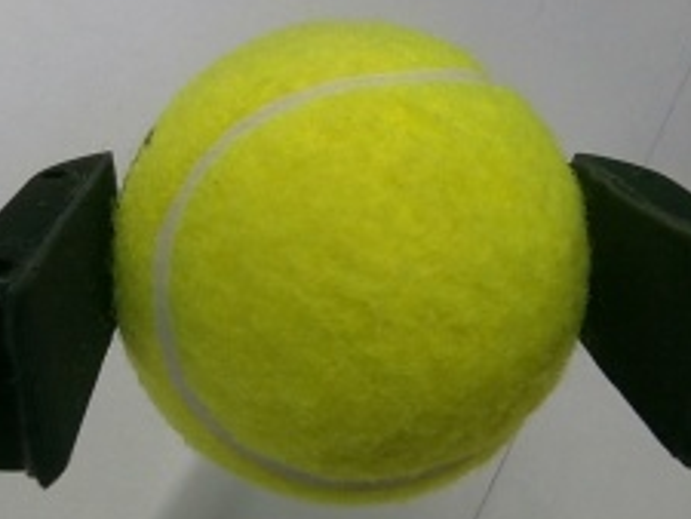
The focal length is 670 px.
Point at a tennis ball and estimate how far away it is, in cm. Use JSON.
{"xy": [354, 234], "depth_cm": 7.9}
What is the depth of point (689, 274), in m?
0.082
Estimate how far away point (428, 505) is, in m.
0.170
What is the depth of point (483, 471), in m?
0.177
